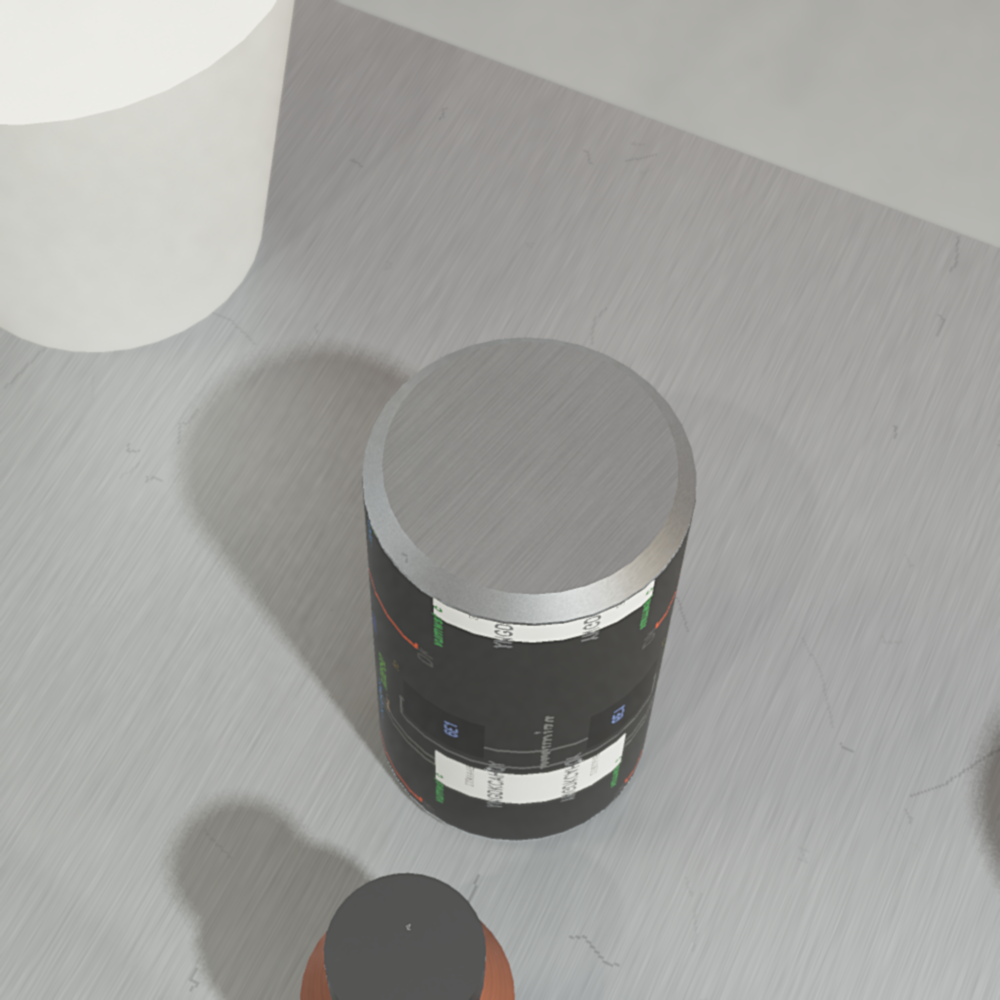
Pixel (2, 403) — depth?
21.2 in

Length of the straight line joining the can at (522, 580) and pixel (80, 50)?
6.7 in

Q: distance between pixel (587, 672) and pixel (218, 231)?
7.2 in

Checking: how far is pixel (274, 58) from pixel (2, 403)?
5.0 in

